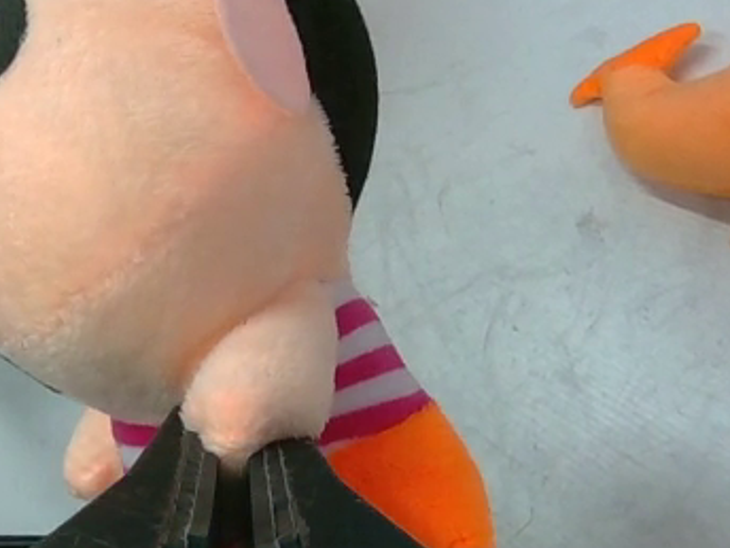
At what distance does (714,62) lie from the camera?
46.2cm

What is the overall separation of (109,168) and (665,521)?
1.135ft

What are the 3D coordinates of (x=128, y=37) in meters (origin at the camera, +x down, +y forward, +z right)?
(-0.034, 0.117, -0.034)

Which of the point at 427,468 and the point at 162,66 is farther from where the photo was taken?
the point at 427,468

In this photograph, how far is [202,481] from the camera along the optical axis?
101 mm

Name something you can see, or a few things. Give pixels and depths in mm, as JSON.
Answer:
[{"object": "big doll", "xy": [115, 122], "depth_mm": 115}]

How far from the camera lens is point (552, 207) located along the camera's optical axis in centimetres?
47.5

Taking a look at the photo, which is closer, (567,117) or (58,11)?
(58,11)

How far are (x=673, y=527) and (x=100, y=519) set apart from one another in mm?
353

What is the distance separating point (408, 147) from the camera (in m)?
0.538

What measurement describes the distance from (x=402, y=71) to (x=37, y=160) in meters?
0.469

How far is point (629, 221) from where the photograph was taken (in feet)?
1.483

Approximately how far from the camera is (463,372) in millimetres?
462

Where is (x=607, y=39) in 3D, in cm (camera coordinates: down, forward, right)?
(-13.2, 50.0, 13.4)

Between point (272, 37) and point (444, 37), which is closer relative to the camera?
point (272, 37)

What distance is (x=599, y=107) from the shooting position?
19.12 inches

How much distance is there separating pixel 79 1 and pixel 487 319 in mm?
370

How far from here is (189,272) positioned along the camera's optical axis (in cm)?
12.0
